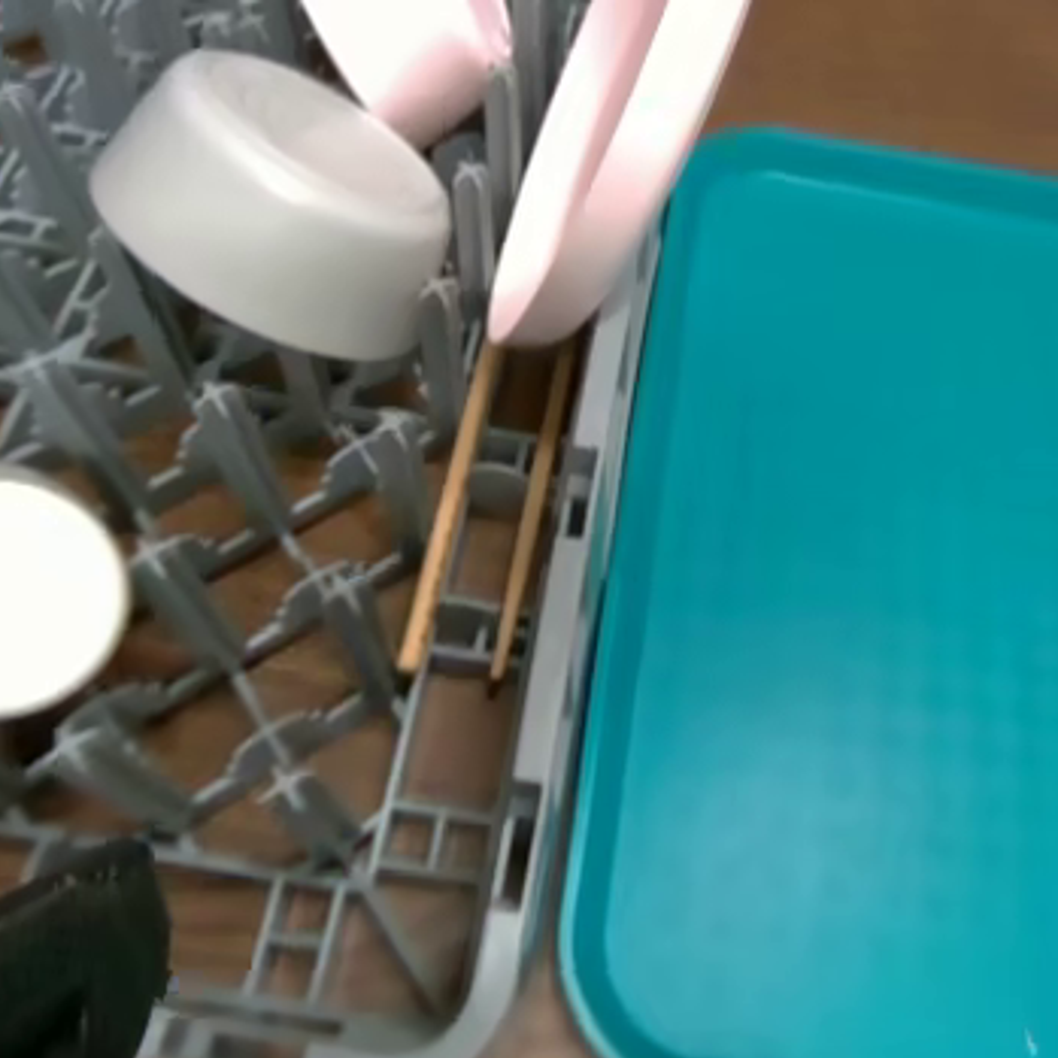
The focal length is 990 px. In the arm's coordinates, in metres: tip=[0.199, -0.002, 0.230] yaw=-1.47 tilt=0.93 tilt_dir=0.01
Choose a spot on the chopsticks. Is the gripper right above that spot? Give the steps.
Chopsticks: pixel (450, 516)
Where the gripper would land: (543, 1001)
Error right in the picture ≈ -0.042 m
Error up in the picture ≈ 0.150 m
Picture right, in the arm's axes = (cos(yaw), sin(yaw)) = (cos(-1.47), sin(-1.47)) = (0.101, -0.995)
Picture up, in the arm's axes = (-sin(yaw), cos(yaw)) = (0.995, 0.101)
Move = error right × picture right + error up × picture up = -0.042 × (0.101, -0.995) + 0.150 × (0.995, 0.101) = (0.145, 0.057) m
Target = tip + move = (0.199, -0.002) + (0.145, 0.057) = (0.344, 0.055) m
Distance to move = √(0.145² + 0.057²) = 0.156 m
Lined up (within 0.02 m)? 0.156 ≥ 0.02, so no
